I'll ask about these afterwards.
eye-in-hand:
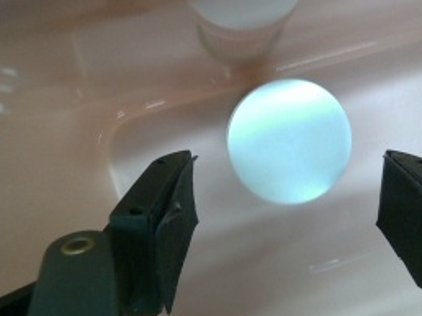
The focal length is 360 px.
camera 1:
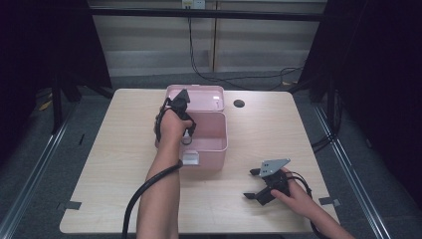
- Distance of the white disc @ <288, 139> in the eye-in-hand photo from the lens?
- The distance between the lens and the white disc @ <288, 139> in the eye-in-hand photo is 111 mm.
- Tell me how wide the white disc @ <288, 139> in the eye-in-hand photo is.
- In reality, the white disc @ <288, 139> in the eye-in-hand photo is 39 mm wide.
